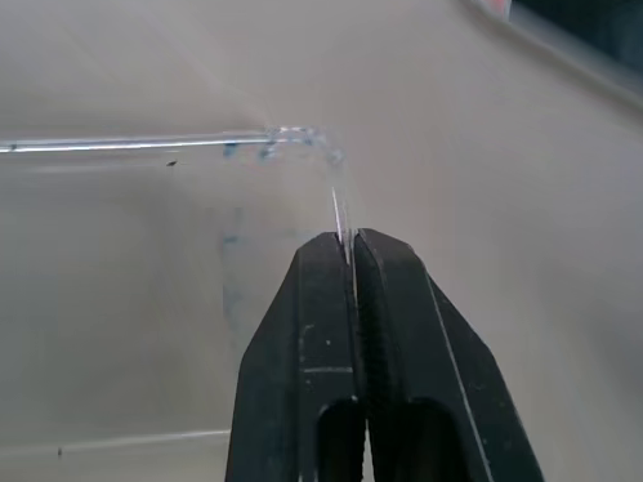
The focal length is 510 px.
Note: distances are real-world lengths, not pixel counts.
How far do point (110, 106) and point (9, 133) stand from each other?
24mm

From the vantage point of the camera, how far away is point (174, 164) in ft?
0.42

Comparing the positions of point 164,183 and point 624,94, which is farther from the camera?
point 624,94

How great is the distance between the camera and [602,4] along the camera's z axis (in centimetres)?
19.7

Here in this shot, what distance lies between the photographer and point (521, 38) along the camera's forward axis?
180mm

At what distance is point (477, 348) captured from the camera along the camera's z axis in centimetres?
6.6

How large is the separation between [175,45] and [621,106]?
0.541ft

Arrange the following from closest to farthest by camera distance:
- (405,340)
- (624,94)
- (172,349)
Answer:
1. (405,340)
2. (172,349)
3. (624,94)

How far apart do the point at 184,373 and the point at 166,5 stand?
97 mm

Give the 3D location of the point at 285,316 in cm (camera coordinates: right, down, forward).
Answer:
(-0.5, 1.0, 6.9)

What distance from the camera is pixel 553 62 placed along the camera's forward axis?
0.18 metres

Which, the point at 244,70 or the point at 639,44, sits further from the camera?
the point at 639,44

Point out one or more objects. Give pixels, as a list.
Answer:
- clear plastic phone case (152, 293)

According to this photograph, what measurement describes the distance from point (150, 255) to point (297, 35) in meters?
0.08

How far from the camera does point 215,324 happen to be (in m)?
0.12

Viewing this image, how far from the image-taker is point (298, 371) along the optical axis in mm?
62

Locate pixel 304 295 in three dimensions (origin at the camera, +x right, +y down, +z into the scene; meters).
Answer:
(-0.002, 0.008, 0.071)

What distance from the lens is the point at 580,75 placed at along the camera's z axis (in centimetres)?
18.8
